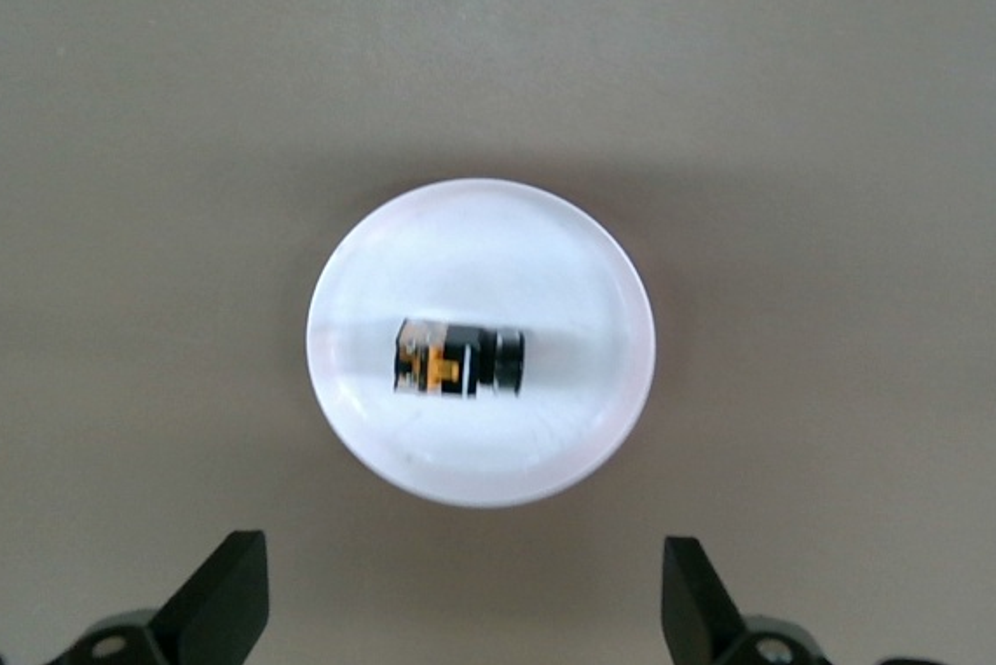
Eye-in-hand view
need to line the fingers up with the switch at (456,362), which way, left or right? left
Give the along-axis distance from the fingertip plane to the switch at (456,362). 18.1 centimetres
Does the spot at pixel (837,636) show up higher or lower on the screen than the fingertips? lower
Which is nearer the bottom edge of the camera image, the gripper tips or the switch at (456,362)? the gripper tips
